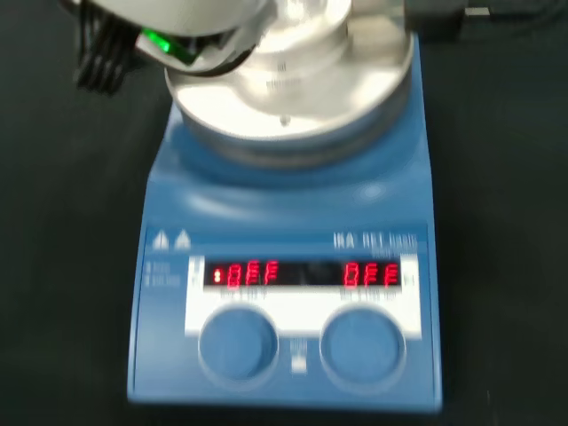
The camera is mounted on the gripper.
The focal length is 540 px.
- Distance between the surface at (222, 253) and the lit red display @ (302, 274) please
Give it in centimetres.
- 4.6 centimetres
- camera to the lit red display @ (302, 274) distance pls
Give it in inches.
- 11.3 inches
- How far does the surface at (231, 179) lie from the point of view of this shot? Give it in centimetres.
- 32.0 centimetres
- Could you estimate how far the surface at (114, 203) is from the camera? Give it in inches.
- 14.8 inches
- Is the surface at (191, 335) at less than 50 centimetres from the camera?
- yes
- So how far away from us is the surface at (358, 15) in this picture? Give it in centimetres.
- 31.0 centimetres
